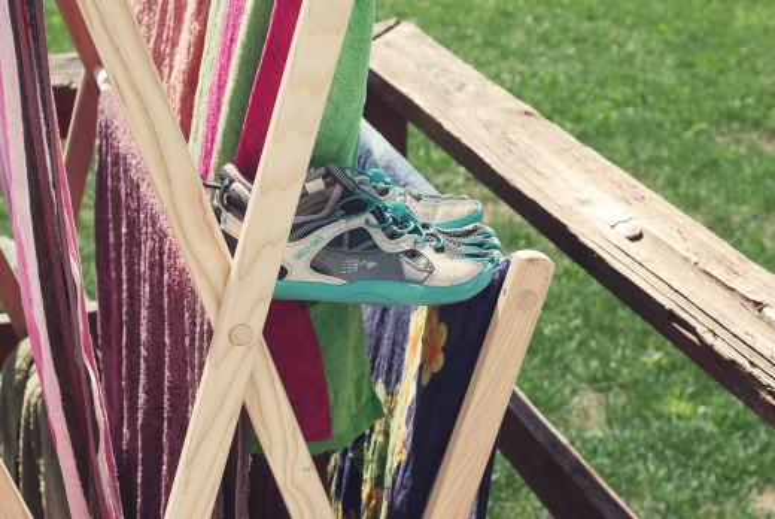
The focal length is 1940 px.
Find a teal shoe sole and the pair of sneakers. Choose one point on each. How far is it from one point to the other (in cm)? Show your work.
Teal shoe sole: at (383, 291), depth ≈ 170.0 cm
Pair of sneakers: at (371, 239), depth ≈ 172.2 cm
Offset in the image plane ≈ 4.7 cm
Depth offset = 172.2 − 170.0 = 2.2 cm
Total distance = √(offset in the image plane² + depth offset²) = √(4.7² + 2.2²) = 5.2 cm
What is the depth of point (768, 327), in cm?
181.4
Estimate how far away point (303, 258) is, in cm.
170.0
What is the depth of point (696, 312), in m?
1.85
